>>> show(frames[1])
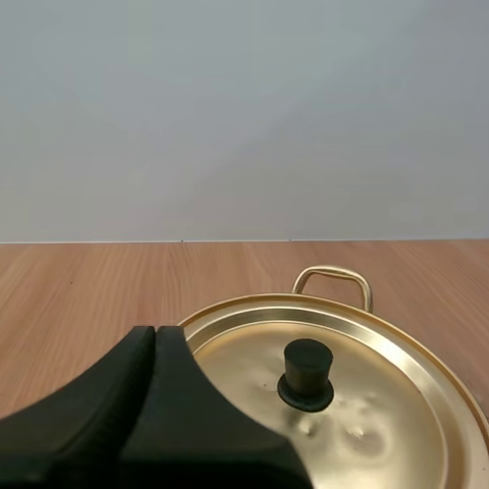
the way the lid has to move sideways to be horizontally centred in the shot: left.
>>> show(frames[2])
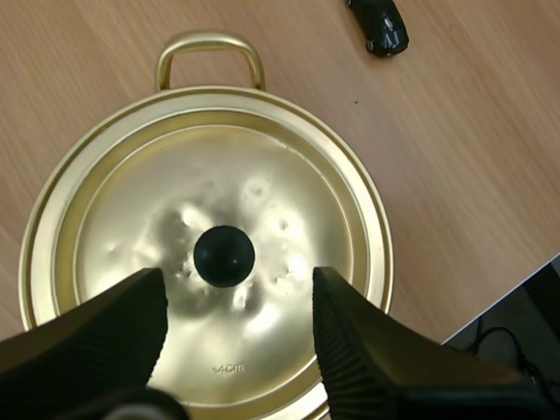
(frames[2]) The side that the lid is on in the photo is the left.
